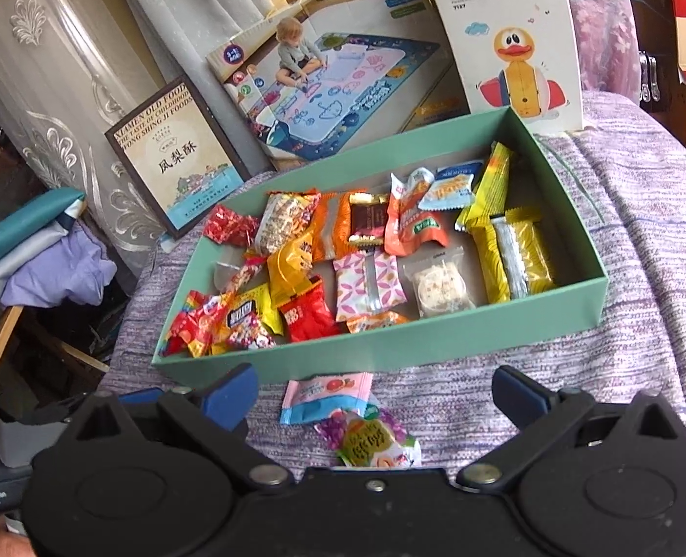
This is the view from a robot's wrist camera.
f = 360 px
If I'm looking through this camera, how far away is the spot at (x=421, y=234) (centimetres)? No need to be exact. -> 31cm
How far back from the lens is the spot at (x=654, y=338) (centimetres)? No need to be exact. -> 18cm
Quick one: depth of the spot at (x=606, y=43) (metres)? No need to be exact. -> 0.35m
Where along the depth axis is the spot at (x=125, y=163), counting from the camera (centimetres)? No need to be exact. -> 49cm
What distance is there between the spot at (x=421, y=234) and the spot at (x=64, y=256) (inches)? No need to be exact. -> 19in
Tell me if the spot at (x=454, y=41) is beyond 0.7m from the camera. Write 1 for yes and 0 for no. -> 0
